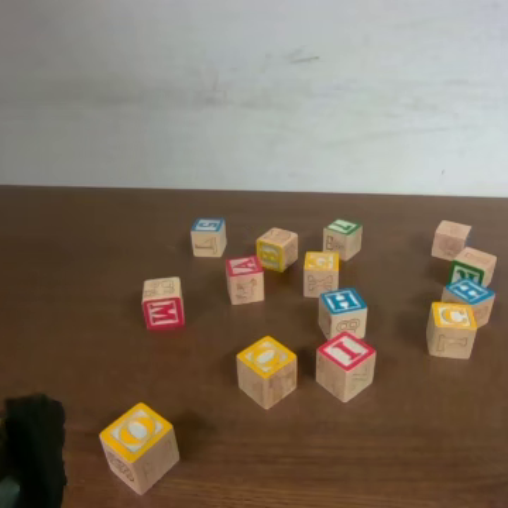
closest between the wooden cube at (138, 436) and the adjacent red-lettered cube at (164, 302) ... the wooden cube
